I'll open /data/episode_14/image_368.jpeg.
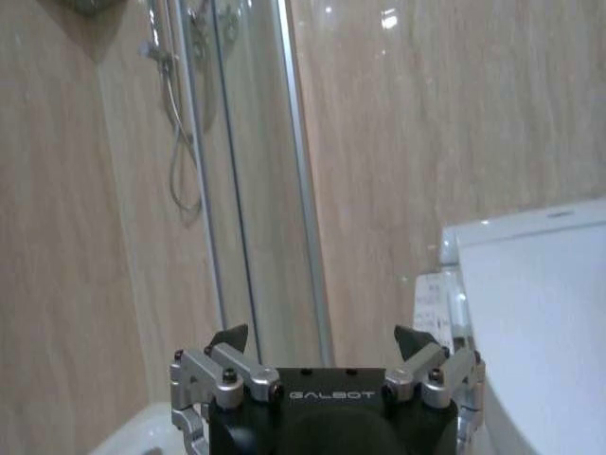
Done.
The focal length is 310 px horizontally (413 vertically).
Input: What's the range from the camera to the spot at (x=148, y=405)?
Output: About 51.9 inches.
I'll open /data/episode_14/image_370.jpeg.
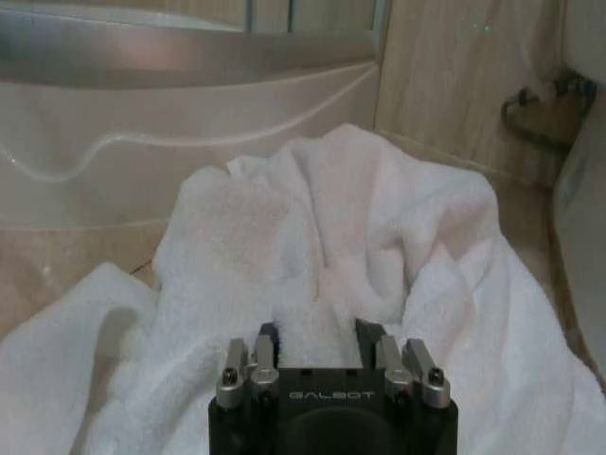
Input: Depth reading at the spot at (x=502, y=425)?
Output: About 8.7 inches.
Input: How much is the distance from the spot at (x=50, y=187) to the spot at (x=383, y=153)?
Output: About 15.7 inches.
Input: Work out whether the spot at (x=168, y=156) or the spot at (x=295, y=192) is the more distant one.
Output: The spot at (x=168, y=156).
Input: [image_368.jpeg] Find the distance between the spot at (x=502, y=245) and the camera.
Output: About 22.3 inches.
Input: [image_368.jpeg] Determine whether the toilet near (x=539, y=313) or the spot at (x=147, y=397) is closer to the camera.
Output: The toilet near (x=539, y=313).
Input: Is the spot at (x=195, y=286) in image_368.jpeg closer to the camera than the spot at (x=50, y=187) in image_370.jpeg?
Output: No.
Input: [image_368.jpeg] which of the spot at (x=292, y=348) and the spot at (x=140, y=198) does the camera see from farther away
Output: The spot at (x=140, y=198).
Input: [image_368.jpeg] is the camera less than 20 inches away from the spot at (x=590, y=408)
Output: Yes.
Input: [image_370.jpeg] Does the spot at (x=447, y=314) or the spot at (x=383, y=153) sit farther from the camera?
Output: The spot at (x=383, y=153).
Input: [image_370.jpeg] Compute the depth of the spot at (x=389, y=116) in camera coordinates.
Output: About 32.6 inches.
